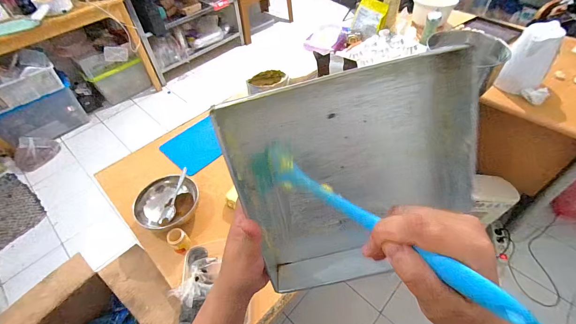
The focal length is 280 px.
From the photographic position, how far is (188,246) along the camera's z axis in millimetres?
715

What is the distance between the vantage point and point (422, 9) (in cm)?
139.0

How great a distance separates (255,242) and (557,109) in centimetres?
119.3

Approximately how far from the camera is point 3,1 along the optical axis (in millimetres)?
1711

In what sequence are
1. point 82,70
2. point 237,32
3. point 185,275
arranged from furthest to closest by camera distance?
point 237,32
point 82,70
point 185,275

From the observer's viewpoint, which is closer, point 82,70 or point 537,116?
point 537,116

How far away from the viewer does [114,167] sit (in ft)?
2.880

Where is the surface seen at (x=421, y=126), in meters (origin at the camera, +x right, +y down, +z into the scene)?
(0.142, -0.038, 0.295)

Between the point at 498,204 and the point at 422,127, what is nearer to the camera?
the point at 422,127

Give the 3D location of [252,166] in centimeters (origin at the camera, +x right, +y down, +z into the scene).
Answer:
(-3.9, 0.5, 30.4)

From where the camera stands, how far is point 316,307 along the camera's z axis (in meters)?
1.230

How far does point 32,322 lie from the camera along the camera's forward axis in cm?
66.3

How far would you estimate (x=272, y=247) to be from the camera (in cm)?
34.7

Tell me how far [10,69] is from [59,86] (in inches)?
10.70

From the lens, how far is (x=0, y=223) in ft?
5.410

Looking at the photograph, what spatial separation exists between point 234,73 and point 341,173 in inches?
96.97

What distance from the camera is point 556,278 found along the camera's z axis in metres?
1.273

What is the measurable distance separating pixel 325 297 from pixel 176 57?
7.339ft

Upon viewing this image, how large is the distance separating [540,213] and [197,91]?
2401 millimetres

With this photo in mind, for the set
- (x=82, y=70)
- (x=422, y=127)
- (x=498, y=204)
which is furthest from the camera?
(x=82, y=70)

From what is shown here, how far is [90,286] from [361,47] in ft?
4.109

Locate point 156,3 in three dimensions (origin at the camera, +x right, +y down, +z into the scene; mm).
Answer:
(-988, -1197, 2089)

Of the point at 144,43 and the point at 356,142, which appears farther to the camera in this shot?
the point at 144,43
